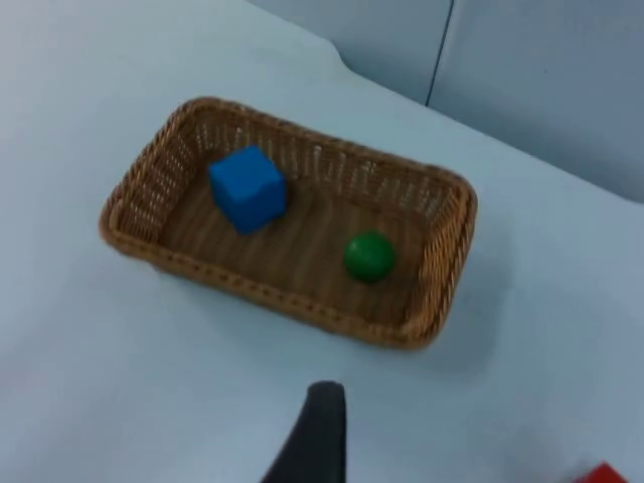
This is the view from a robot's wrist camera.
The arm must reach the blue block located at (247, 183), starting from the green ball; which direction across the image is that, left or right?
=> left
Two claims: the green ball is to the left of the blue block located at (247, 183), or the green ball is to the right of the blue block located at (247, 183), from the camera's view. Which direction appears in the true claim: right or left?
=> right
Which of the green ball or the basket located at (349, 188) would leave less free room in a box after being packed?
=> the basket
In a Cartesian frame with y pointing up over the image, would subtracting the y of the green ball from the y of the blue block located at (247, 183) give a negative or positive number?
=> positive
